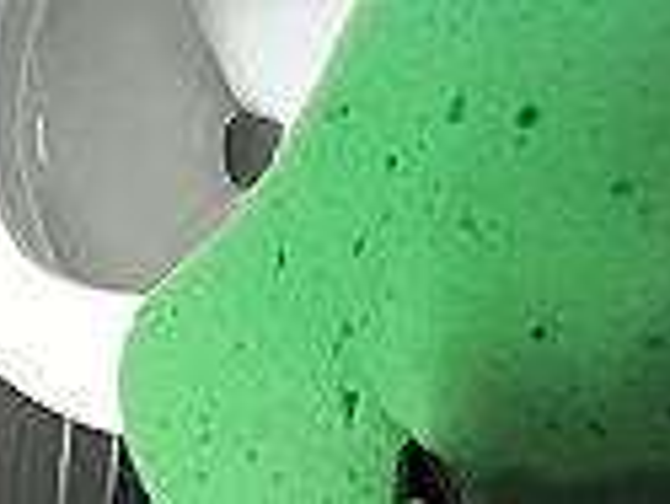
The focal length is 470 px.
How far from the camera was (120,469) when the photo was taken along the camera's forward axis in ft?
3.035

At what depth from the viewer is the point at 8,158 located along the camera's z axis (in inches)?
13.42

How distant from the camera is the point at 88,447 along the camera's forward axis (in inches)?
33.94

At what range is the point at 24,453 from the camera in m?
0.772

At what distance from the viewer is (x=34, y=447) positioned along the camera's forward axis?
785mm
